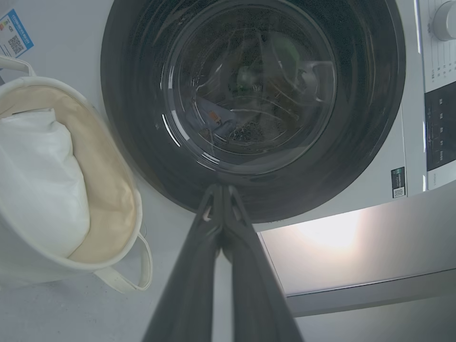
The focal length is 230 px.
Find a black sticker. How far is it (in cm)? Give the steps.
Location: (397, 182)
Edges: (397, 168), (399, 197)
Span in pixels = √((399 - 397)² + (197 - 168)²) = 29 px
Physical span ≈ 5.7 cm
Depth = focal length × physical span / span in pixels = 230 × 5.7 / 29 = 45.2 cm
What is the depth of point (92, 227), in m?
0.449
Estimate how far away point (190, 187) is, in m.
0.465
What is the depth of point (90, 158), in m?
0.481
